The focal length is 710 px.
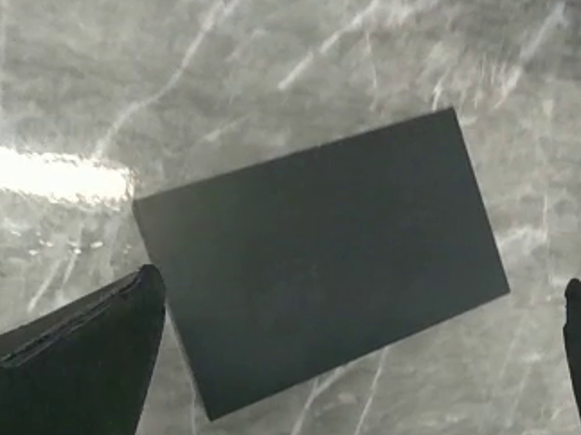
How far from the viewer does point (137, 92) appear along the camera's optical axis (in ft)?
1.085

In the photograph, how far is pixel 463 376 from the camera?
14.35 inches

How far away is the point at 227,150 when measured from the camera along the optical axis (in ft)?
1.115

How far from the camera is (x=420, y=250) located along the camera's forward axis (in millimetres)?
335

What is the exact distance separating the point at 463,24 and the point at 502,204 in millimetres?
101

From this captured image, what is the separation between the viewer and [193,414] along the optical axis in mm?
329

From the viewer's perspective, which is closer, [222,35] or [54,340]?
[54,340]

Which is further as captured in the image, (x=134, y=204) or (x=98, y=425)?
(x=134, y=204)

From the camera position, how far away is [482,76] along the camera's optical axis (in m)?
0.377

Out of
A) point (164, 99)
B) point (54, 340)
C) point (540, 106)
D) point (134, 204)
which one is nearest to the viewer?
point (54, 340)

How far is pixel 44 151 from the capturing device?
1.049 ft

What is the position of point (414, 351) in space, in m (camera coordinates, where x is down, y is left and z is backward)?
(0.069, -0.064, -0.358)

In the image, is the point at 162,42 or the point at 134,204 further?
the point at 162,42

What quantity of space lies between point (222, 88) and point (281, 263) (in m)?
0.089

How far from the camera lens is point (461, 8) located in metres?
0.376

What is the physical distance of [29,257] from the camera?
0.316m

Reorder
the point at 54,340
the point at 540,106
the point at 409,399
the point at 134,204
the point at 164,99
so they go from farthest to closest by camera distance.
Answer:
the point at 540,106 → the point at 409,399 → the point at 164,99 → the point at 134,204 → the point at 54,340

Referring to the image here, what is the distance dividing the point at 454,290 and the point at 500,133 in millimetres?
98

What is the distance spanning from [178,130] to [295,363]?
0.392 feet

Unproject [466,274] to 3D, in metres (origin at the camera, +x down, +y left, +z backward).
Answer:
(0.028, -0.087, -0.340)

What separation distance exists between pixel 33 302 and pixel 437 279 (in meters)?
0.181

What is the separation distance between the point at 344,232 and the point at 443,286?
0.057m

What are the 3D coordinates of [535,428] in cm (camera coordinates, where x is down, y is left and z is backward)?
(11.6, -13.4, -37.3)
